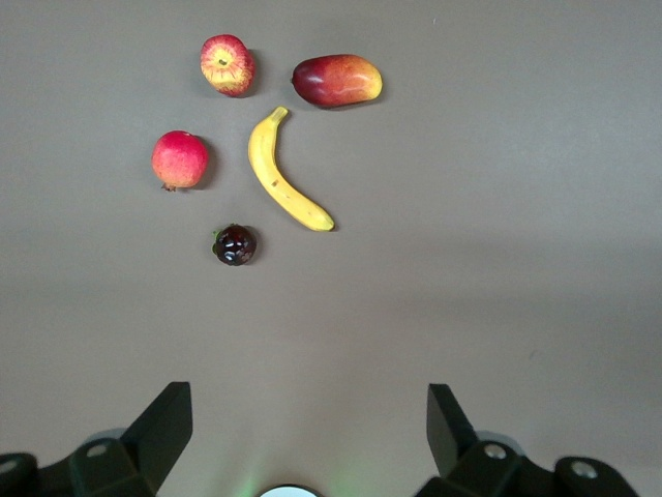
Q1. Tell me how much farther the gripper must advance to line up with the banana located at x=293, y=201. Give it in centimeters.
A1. 42.7

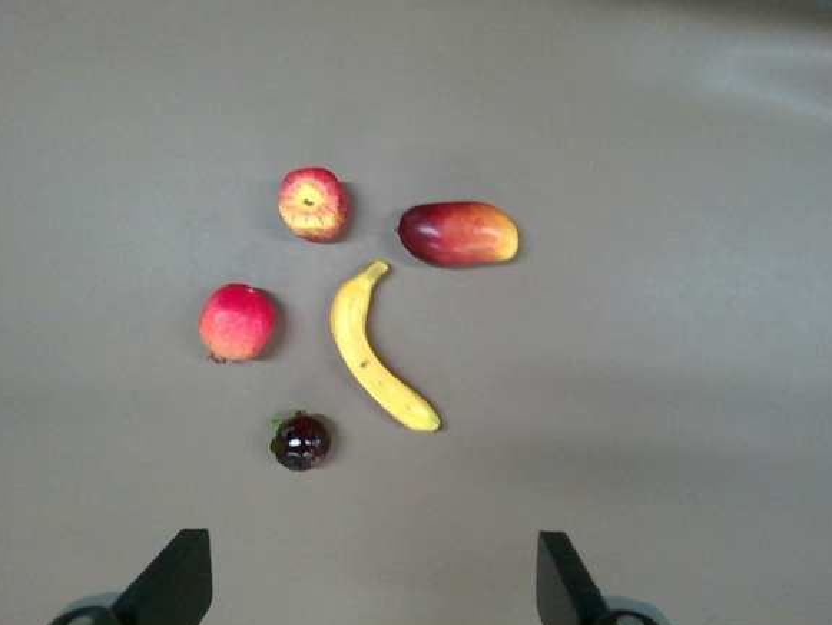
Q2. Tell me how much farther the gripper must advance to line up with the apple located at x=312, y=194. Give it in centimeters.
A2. 39.7

